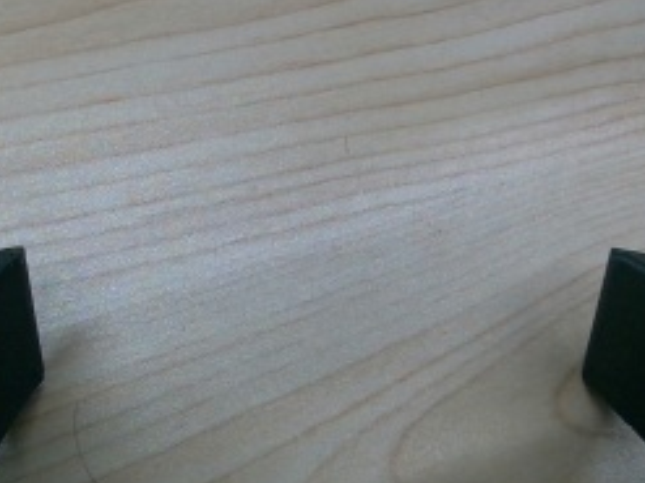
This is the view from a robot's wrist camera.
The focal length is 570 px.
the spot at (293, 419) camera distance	9.0cm
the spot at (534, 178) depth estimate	11.7cm
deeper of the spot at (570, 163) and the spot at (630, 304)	the spot at (570, 163)
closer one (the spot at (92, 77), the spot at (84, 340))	the spot at (84, 340)
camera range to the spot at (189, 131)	11.4cm
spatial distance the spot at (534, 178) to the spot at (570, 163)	0.9cm
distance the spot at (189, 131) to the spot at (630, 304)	8.2cm
